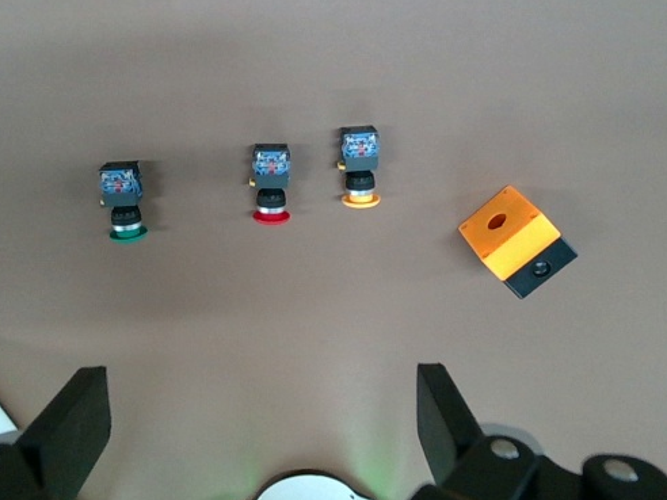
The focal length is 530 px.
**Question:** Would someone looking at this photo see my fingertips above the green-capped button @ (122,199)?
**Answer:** No.

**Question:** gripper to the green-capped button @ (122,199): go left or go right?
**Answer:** Looks like left.

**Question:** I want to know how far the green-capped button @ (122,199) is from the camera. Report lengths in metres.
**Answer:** The green-capped button @ (122,199) sits about 0.51 meters away.

